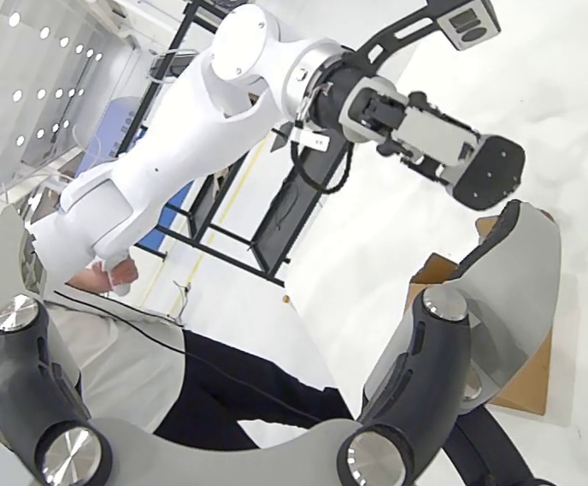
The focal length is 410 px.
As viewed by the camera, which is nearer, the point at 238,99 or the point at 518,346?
the point at 518,346

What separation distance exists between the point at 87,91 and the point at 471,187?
5759mm

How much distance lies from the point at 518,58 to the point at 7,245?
22.67 inches

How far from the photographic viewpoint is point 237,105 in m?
0.402

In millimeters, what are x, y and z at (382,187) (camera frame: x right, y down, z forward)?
(132, -86, 661)

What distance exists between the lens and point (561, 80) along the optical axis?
432mm

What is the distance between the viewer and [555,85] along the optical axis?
0.437 m

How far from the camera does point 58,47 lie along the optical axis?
4632 millimetres

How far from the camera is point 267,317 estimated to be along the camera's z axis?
2351mm

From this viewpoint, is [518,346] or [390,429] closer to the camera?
[390,429]

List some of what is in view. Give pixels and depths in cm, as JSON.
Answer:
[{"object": "carton", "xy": [527, 382], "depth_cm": 35.7}]

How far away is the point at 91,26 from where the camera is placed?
476.7cm

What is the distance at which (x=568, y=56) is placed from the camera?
1.423ft

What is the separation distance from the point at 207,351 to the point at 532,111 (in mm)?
768

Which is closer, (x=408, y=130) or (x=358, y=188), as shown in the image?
(x=408, y=130)

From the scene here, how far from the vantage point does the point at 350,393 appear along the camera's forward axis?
54.7cm

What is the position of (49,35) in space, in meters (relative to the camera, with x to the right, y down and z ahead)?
(-3.127, -2.583, 4.537)

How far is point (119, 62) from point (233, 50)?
5614mm
